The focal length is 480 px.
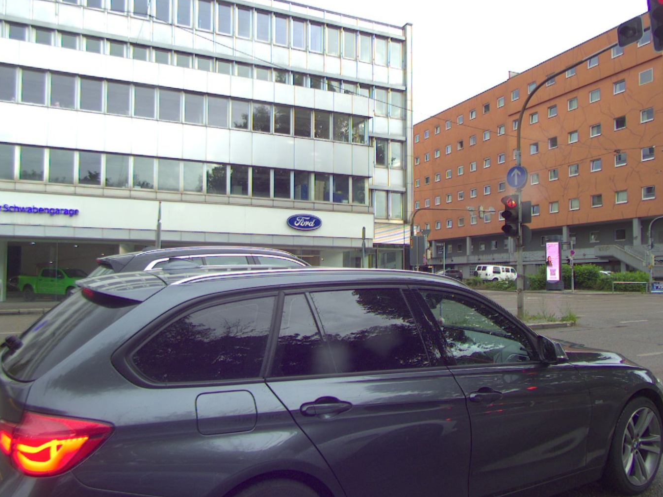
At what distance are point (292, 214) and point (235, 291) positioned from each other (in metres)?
24.9

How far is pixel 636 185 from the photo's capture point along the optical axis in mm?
54313

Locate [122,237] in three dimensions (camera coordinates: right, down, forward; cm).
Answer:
(-1034, -50, 2306)

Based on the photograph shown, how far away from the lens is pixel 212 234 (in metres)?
24.9

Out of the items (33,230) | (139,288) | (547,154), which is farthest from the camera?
(547,154)

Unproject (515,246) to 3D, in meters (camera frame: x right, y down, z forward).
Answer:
(26.31, -0.22, 72.22)

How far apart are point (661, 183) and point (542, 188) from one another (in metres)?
14.1

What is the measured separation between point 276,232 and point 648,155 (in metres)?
45.5

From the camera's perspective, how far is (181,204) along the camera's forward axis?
24196 mm

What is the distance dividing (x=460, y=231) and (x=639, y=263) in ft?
96.4

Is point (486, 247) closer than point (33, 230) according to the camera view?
No

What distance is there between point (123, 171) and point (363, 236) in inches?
561

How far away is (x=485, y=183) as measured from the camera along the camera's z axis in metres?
73.6

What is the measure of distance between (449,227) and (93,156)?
63449 millimetres

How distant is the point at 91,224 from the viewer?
22265mm

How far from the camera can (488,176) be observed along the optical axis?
7301cm

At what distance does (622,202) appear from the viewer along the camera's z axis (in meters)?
55.5

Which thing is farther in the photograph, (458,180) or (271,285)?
(458,180)

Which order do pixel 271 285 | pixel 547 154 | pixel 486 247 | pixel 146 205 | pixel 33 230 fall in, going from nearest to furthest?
pixel 271 285
pixel 33 230
pixel 146 205
pixel 547 154
pixel 486 247

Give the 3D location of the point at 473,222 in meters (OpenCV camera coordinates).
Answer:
(21.40, -3.73, 75.57)

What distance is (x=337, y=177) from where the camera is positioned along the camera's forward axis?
30.7m

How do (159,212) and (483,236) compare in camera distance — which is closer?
(159,212)

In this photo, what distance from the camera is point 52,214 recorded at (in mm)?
21484
